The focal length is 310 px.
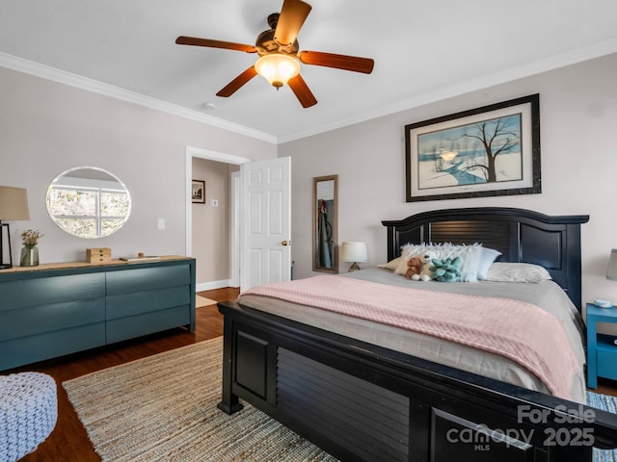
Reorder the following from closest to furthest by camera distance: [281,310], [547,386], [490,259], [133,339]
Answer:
[547,386] < [281,310] < [490,259] < [133,339]

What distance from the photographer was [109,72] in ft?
9.25

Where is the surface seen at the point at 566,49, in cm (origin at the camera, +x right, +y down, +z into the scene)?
(208, -147, 247)

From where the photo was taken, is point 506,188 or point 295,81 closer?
point 295,81

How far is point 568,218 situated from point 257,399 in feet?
8.79

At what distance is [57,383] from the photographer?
2.21 meters

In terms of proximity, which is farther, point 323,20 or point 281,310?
point 323,20

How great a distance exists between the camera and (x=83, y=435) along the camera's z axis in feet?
5.46

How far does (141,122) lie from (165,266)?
1.62m

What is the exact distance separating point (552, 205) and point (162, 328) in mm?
3789

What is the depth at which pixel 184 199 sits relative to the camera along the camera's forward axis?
3.75 m

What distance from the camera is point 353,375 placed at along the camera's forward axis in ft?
4.18

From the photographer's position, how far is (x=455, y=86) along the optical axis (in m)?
3.09

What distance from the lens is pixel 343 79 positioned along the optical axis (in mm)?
2934

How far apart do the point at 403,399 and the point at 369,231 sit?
2.74m

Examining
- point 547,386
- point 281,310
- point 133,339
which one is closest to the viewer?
point 547,386

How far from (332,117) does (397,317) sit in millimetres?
3253

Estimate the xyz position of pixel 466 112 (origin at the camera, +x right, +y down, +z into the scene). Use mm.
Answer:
(1564, -1181, 3039)

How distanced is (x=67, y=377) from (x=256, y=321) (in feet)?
5.78

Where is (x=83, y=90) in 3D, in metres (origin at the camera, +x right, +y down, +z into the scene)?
(-2.19, -1.36, 2.98)

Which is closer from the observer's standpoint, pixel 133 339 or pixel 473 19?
pixel 473 19

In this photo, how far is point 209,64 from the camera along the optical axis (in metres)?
2.67

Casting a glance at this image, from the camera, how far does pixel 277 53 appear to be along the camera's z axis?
1.96 metres
